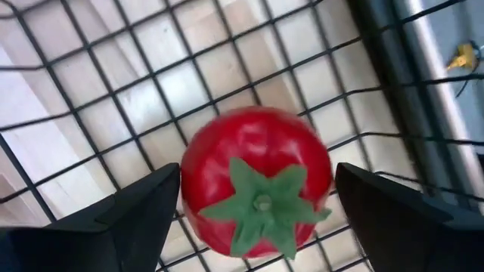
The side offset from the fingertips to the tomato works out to 0.004 m to the left.
